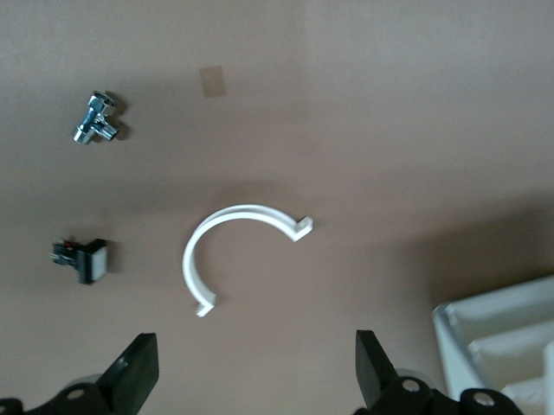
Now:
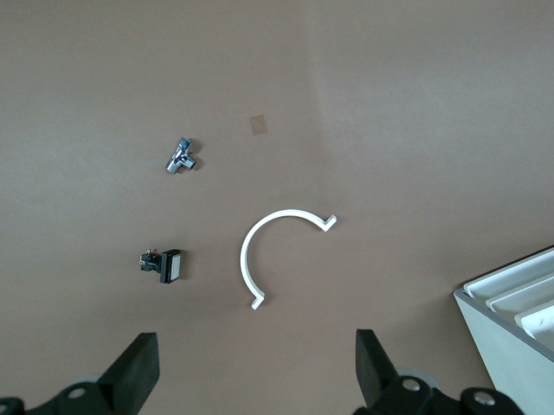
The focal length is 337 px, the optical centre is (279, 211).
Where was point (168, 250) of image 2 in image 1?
[89, 241]
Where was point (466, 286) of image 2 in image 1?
[449, 306]
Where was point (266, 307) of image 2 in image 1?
[214, 310]
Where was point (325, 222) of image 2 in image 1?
[297, 228]
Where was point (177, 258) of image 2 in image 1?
[101, 254]
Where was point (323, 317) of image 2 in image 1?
[281, 323]
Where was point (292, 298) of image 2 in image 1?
[246, 302]
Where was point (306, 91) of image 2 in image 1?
[291, 35]
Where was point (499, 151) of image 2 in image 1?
[538, 157]
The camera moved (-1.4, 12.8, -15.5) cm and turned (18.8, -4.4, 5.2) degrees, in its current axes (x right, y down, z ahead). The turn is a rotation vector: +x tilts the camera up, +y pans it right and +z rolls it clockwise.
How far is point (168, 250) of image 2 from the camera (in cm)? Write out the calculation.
Same point in image 1: (89, 241)
Lens distortion: small
Without the rotation = (89, 241) rotated by (-18.8, 4.4, -5.2) degrees = (115, 374)
Shift in y = 374 - 250 = 124 px
Pixels from centre = 374 - 211 = 163 px
Depth = (focal length * move down - pixels from centre * move ahead) / shift = (337 * 12.8 - 163 * (-15.5)) / 124 = (4313.6 - (-2526.5)) / 124 = 6840.1 / 124 = 55.2 cm
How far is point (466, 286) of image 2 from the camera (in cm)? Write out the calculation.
Same point in image 1: (449, 306)
Lens distortion: small
Without the rotation = (449, 306) rotated by (-18.8, 4.4, -5.2) degrees = (530, 429)
Shift in y = 429 - 286 = 143 px
Pixels from centre = 429 - 211 = 218 px
Depth = (focal length * move down - pixels from centre * move ahead) / shift = (337 * 12.8 - 218 * (-15.5)) / 143 = (4313.6 - (-3379)) / 143 = 7692.6 / 143 = 53.8 cm
